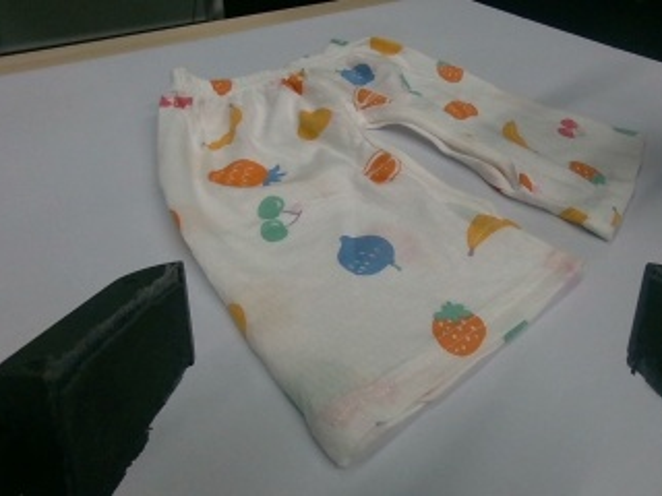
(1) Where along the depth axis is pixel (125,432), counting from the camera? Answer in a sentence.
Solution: The camera sees pixel (125,432) at a depth of 2.6 inches.
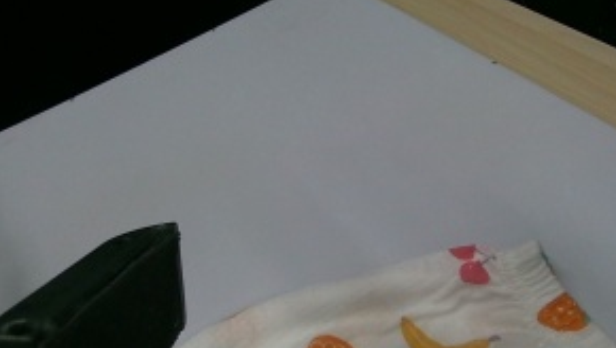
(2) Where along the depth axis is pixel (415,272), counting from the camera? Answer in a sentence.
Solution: The camera sees pixel (415,272) at a depth of 8.2 inches.
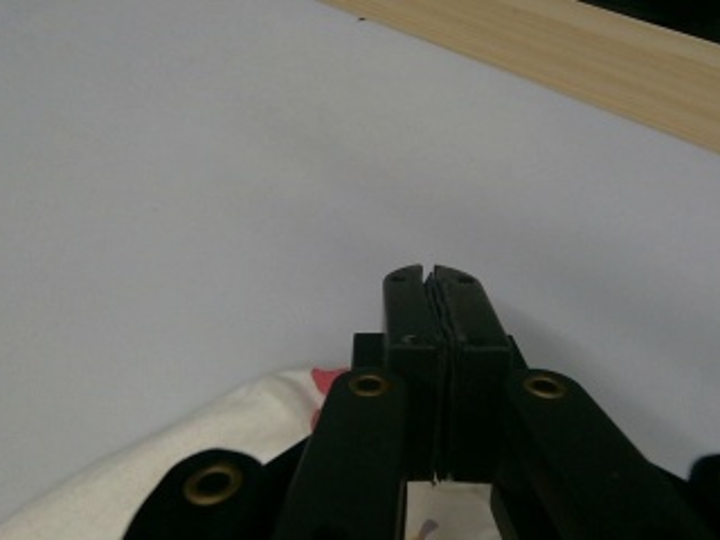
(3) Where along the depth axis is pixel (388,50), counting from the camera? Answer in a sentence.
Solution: The camera sees pixel (388,50) at a depth of 8.3 inches.
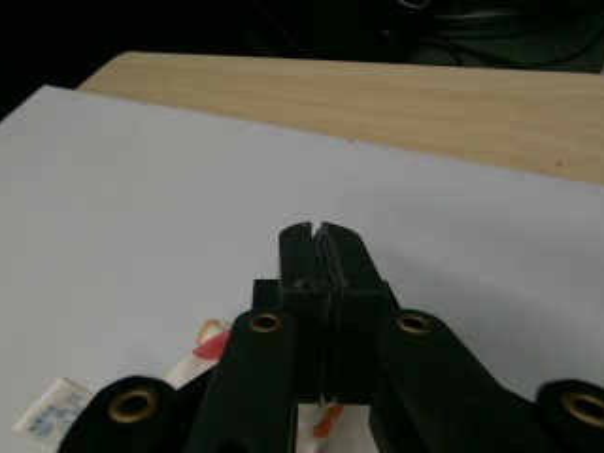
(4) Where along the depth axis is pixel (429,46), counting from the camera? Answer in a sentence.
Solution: The camera sees pixel (429,46) at a depth of 54.2 inches.
